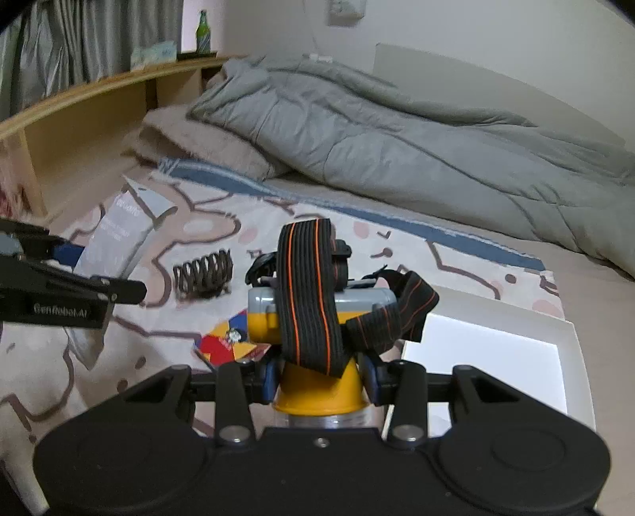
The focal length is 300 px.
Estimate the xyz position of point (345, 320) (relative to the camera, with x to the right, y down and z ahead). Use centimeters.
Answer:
(0.8, 1.6, 10.9)

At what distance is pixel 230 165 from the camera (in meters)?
0.669

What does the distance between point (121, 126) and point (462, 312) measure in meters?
1.216

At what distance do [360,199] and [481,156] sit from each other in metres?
0.342

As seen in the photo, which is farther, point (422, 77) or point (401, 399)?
point (422, 77)

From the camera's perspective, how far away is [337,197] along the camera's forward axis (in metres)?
0.703

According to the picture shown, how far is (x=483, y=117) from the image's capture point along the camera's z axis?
794mm

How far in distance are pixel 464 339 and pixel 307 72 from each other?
34.99 inches

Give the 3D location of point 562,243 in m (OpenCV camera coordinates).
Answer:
(0.643, -0.087, 0.602)

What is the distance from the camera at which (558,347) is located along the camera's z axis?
1.158ft

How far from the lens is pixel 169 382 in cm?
7.7

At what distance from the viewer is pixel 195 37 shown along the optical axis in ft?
3.016

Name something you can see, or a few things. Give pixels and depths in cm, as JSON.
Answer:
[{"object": "cartoon blanket", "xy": [166, 329], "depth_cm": 36.0}]

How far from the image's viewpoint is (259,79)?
653 millimetres

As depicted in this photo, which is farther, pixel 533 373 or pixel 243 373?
pixel 533 373

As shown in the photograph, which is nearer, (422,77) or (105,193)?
(105,193)

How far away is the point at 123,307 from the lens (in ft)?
1.221

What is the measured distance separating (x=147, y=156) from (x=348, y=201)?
0.608 meters
